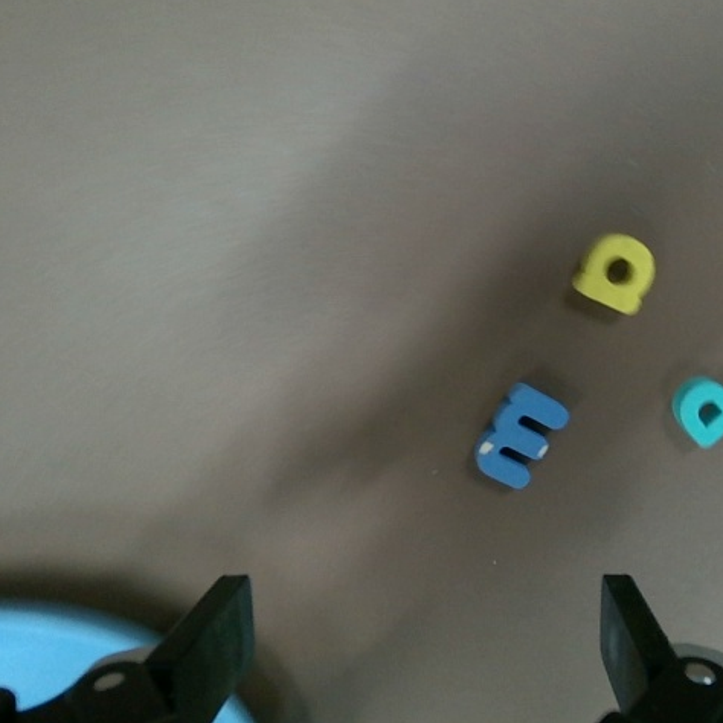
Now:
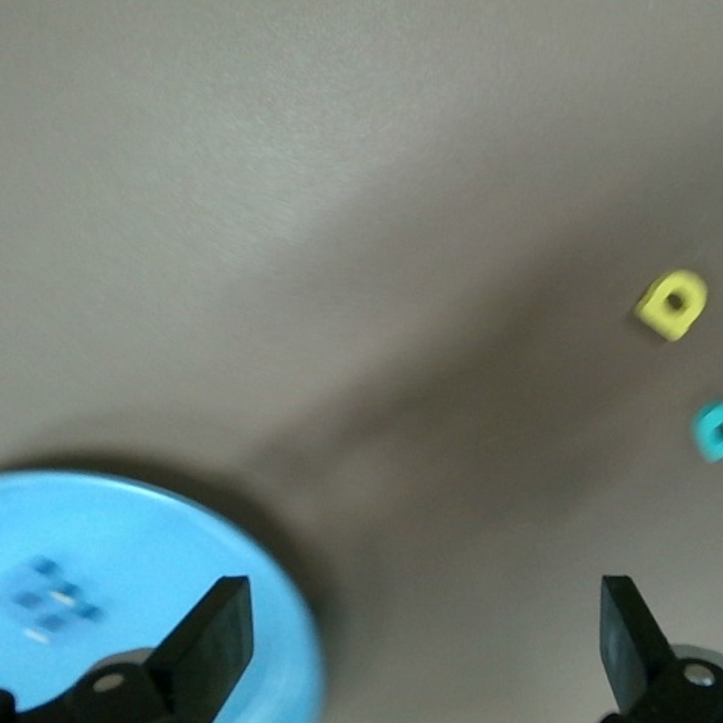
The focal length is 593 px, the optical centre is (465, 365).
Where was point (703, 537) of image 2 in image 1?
[709, 538]
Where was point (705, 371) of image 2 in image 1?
[673, 346]
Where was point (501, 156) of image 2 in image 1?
[371, 132]
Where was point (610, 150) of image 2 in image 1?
[505, 101]
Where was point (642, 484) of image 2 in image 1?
[624, 490]
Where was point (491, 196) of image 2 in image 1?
[370, 182]
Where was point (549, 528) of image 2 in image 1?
[524, 560]
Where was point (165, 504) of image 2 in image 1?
[37, 624]
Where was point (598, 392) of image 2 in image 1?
[550, 393]
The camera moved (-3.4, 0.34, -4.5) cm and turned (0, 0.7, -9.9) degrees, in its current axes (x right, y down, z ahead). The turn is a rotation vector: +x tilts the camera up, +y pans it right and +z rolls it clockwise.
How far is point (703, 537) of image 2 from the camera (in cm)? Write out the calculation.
Match in image 1: (709, 538)
Lens distortion: small
With the camera's turn undone = (709, 538) rotated by (0, -0.7, 9.9) degrees = (667, 576)
Disparity in y = 576 - 537 = 39 px
Pixels from centre = 576 - 365 = 211 px
Depth = (focal length * move down - pixels from centre * move ahead) / disparity = (593 * 0.34 - 211 * (-4.5)) / 39 = (201.62 - (-949.5)) / 39 = 1151.12 / 39 = 29.5 cm
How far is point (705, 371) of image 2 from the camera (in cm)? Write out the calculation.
Match in image 1: (673, 346)
Lens distortion: small
With the camera's turn undone = (673, 346) rotated by (0, -0.7, 9.9) degrees = (665, 381)
Disparity in x = 665 - 705 = -40 px
Pixels from centre = 665 - 465 = 200 px
Depth = (focal length * move right - pixels from centre * move ahead) / disparity = (593 * (-3.4) - 200 * (-4.5)) / (-40) = (-2016.2 - (-900)) / (-40) = -1116.2 / (-40) = 27.9 cm
